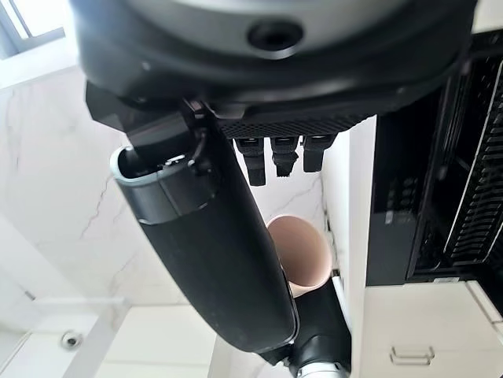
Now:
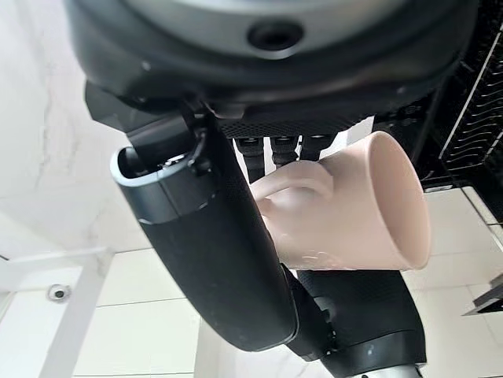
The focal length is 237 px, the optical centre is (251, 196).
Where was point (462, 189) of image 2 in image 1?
[467, 282]
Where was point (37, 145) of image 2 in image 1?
[93, 202]
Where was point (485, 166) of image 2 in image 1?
[488, 264]
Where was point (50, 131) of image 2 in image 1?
[107, 193]
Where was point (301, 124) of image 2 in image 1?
on the gripper
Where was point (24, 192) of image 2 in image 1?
[70, 239]
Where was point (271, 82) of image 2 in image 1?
on the gripper
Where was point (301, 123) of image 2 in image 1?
on the gripper
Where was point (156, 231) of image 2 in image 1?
on the gripper
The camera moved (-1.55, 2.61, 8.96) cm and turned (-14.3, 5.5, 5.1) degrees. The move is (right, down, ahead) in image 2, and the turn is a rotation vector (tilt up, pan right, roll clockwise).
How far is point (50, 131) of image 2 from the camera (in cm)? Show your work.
Match in image 1: (107, 193)
Lens distortion: small
With the camera's turn undone = (107, 193) rotated by (14.3, -5.5, -5.1) degrees = (66, 146)
Disparity in x = 66 - 50 = 16 px
Pixels from centre = 66 - 251 = -185 px
Depth = (focal length × move right - pixels from centre × move ahead) / disparity = (237 × (-1.55) - (-185) × 8.96) / 16 = (-367.35 - (-1657.6)) / 16 = 1290.25 / 16 = 80.6 cm
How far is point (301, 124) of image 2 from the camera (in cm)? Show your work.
Match in image 1: it moves with the camera, so can't triangulate
Estimated depth ≈ 7.7 cm
